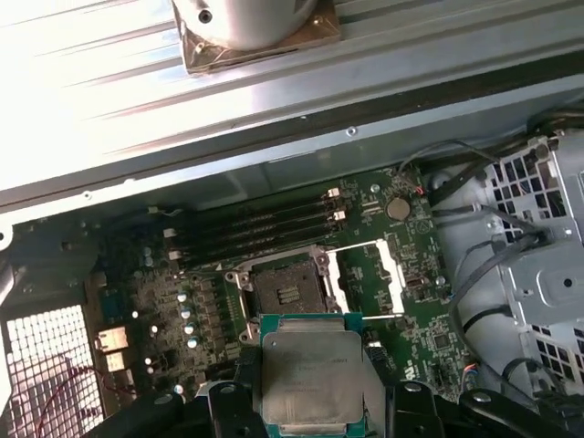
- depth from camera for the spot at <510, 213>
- 12.4 inches
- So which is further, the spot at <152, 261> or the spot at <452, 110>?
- The spot at <152, 261>
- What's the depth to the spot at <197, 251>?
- 12.9 inches
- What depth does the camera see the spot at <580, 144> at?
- 9.8 inches
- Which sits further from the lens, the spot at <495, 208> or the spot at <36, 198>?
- The spot at <495, 208>
